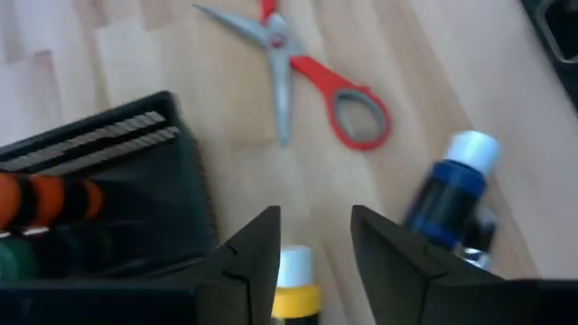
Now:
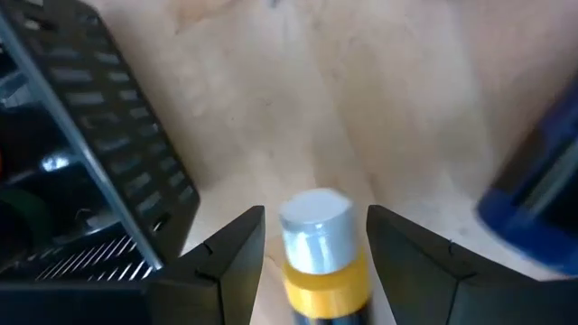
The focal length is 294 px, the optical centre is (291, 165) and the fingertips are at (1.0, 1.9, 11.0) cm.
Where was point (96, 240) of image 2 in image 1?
[141, 269]
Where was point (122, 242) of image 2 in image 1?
[165, 267]
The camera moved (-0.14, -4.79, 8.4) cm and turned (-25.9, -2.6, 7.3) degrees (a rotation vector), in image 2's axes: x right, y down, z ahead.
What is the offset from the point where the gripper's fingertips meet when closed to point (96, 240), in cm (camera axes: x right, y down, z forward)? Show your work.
Same point in image 1: (141, 269)
Lens distortion: small
Corrected for the turn = (141, 269) rotated by (25.9, 2.6, -7.3) degrees = (171, 147)
Parallax in y = 147 − 240 = -93 px
Pixels from centre = 147 − 165 = -18 px
Depth = (focal length × move down − pixels from centre × move ahead) / parallax = (294 × (-4.79) − (-18) × 8.4) / (-93) = (-1408.26 − (-151.2)) / (-93) = -1257.06 / (-93) = 13.5 cm
Right of the camera ≈ -9.1 cm
Down from the camera ≈ 3.5 cm
From the fingertips = (right, down, depth) − fingertips = (-9.1, 3.5, 13.5) − (1.0, 1.9, 11.0) = (-10.1, 1.6, 2.5) cm
Between the fingers? no
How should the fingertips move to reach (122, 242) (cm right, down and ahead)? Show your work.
Same point in image 1: (165, 267)
Lens distortion: small
Corrected for the turn = (165, 267) rotated by (25.9, 2.6, -7.3) degrees = (192, 143)
Parallax in y = 143 − 242 = -99 px
Pixels from centre = 143 − 165 = -22 px
Depth = (focal length × move down − pixels from centre × move ahead) / parallax = (294 × (-4.79) − (-22) × 8.4) / (-99) = (-1408.26 − (-184.8)) / (-99) = -1223.46 / (-99) = 12.4 cm
Right of the camera ≈ -7.3 cm
Down from the camera ≈ 3.3 cm
From the fingertips = (right, down, depth) − fingertips = (-7.3, 3.3, 12.4) − (1.0, 1.9, 11.0) = (-8.3, 1.4, 1.4) cm
Between the fingers? no
